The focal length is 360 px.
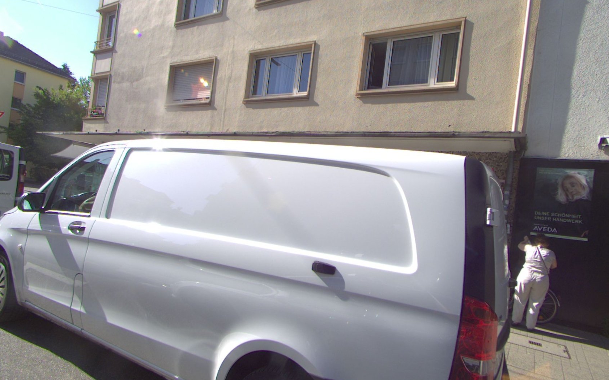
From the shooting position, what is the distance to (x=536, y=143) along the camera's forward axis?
6468 mm

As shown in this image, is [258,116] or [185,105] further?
[185,105]

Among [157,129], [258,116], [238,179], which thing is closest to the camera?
[238,179]

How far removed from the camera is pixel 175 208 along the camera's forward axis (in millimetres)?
2454

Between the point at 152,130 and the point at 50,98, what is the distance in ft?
125

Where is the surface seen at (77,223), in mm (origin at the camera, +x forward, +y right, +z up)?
(2950, -1830, -259)

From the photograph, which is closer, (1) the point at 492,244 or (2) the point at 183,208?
(1) the point at 492,244

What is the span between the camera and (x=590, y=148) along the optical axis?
602 cm

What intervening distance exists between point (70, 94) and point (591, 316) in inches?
1720

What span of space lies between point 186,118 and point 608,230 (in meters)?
11.4

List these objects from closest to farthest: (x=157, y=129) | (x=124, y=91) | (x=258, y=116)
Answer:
1. (x=258, y=116)
2. (x=157, y=129)
3. (x=124, y=91)

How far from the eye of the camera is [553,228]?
241 inches

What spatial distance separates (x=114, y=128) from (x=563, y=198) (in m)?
14.8

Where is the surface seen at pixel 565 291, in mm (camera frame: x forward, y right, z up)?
(5904, 4493, -1689)

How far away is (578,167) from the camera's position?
6.08 metres

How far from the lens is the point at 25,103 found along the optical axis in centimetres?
4031

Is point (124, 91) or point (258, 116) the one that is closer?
point (258, 116)

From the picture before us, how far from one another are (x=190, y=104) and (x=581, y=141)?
34.6 feet

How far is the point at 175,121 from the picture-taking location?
40.5ft

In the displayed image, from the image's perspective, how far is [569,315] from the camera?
5852mm

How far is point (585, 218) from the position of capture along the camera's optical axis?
590 centimetres

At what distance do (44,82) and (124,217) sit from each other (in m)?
49.2

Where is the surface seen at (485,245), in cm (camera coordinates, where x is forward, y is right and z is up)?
(129, 67, -20)
